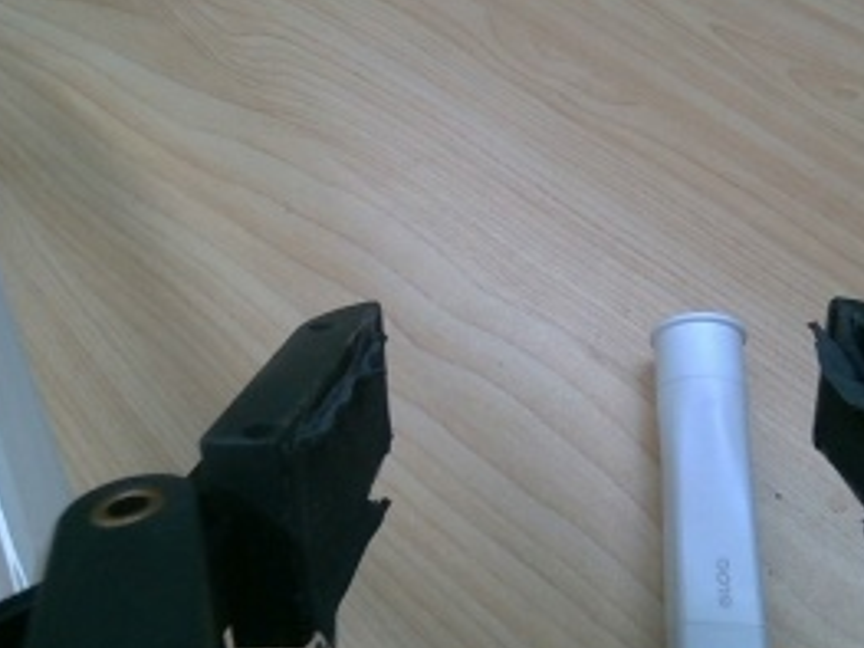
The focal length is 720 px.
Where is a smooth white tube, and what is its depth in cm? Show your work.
Pixel: (711, 508)
Endpoints: (665, 504), (754, 500)
Size in pixels = √((754 - 665)² + (504 - 500)²) = 89 px
Actual size ≈ 2.1 cm
Distance from the camera = focal length × actual size / size in pixels = 720 × 2.1 / 89 = 17.0 cm
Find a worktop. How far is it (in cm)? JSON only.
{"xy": [504, 100], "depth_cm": 26.9}
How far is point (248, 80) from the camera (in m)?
0.270
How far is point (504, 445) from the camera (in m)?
0.196
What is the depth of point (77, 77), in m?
0.267
